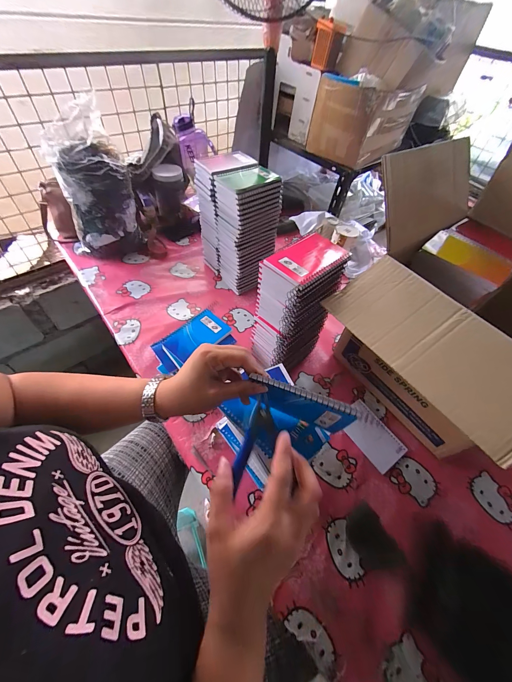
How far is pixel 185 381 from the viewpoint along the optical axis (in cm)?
30.9

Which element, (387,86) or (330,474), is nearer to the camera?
(330,474)

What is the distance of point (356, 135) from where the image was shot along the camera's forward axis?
0.909 m

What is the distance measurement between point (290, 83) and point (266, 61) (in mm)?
109

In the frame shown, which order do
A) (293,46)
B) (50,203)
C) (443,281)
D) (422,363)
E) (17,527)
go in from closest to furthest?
(17,527) → (422,363) → (443,281) → (50,203) → (293,46)

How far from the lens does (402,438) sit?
21.93 inches

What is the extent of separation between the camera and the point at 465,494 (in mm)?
501

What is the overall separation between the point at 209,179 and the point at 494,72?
147.9 centimetres

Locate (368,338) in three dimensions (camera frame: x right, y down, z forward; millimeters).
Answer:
(162, -4, 389)

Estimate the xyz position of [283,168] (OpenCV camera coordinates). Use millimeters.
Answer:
(140, -887, 1386)

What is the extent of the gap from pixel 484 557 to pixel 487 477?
0.152 meters

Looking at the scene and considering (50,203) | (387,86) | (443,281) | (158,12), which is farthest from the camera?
(158,12)

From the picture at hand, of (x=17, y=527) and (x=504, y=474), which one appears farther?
(x=504, y=474)

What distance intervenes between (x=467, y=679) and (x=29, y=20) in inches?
109.83

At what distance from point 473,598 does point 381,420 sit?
0.922ft

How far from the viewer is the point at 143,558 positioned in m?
0.242

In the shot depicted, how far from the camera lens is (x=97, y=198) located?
69.4cm

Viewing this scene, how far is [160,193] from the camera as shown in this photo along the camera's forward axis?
922mm

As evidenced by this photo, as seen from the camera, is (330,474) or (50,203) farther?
(50,203)

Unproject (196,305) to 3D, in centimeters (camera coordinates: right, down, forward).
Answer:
(-16.4, -9.6, 74.2)

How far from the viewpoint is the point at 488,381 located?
13.18 inches

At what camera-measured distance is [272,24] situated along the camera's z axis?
653mm

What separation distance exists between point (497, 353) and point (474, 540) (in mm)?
334
